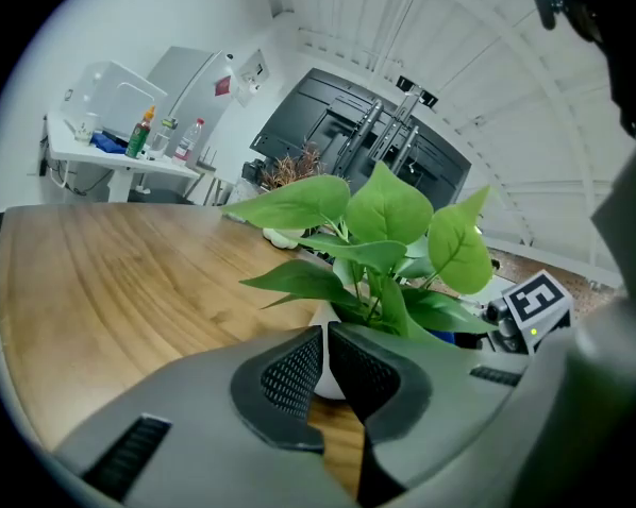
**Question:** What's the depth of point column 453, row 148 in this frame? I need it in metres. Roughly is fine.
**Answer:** 0.69 metres, roughly.

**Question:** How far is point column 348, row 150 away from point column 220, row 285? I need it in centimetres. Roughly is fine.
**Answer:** It comes to 71 centimetres.

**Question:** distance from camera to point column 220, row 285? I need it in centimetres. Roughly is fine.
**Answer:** 19 centimetres.

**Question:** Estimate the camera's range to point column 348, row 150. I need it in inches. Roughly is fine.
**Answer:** About 25 inches from the camera.

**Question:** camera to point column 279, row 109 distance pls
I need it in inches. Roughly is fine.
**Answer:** Depth: 29 inches.

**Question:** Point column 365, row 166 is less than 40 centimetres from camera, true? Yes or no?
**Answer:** no

